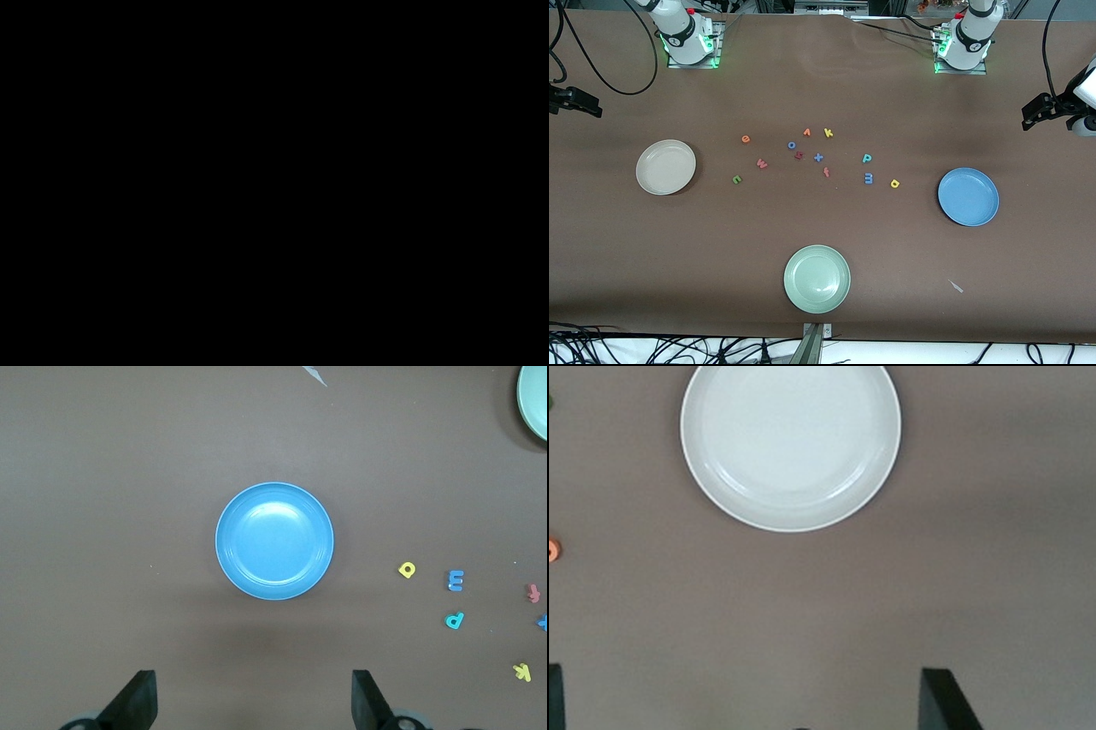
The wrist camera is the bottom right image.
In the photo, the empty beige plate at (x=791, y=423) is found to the right of the gripper.
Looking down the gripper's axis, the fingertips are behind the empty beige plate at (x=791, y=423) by 0.41 m.
